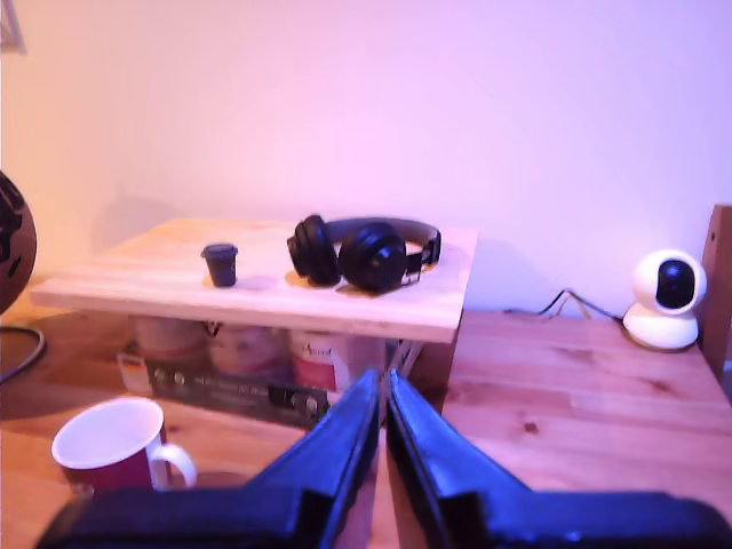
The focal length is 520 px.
**Question:** Depth order question: does pixel (541, 418) come after pixel (381, 109) going away from the camera?
**Answer:** no

**Question:** Which one's further back, pixel (443, 295) or pixel (663, 245)?
**Answer:** pixel (663, 245)

**Question:** How much farther off is pixel (248, 58) than pixel (327, 320)?
**Answer:** 24.2 cm

**Question:** Say the depth of the capsule at pixel (221, 264).
**Answer:** 53.5 cm

**Question:** How far away from the viewer does pixel (412, 367) sit?
**Answer:** 65.1 cm

